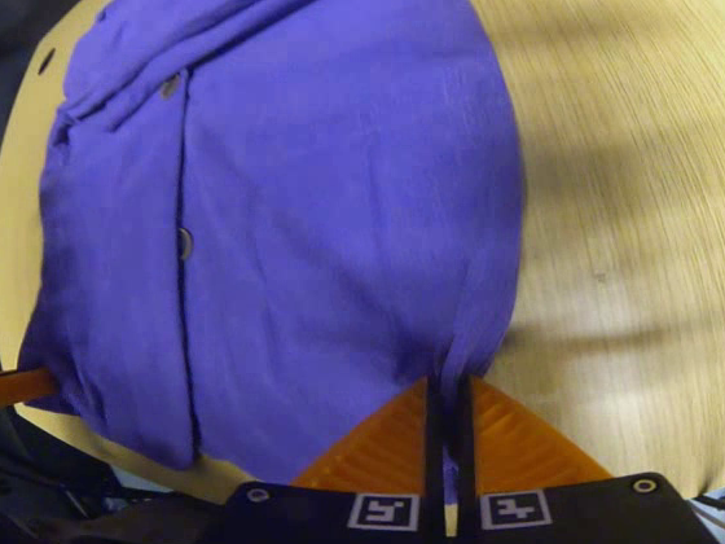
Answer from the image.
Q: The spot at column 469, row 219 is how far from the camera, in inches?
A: around 6.3 inches
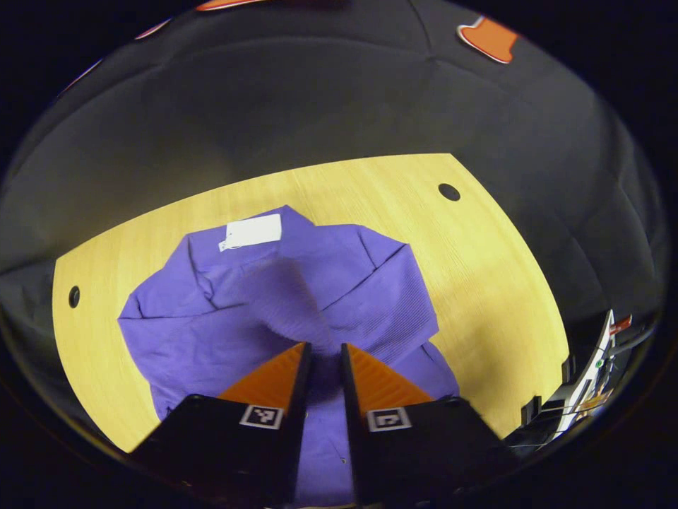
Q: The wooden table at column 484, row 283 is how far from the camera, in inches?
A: around 14.2 inches
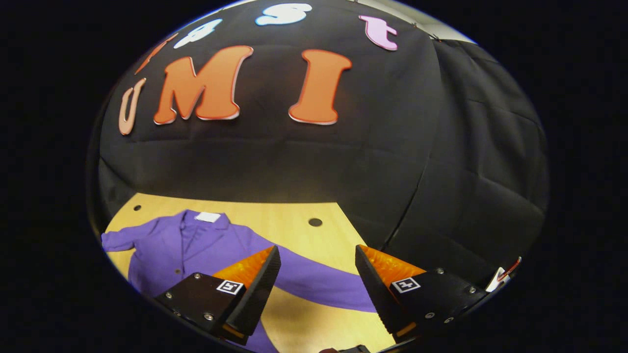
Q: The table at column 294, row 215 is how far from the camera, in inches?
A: around 23.9 inches
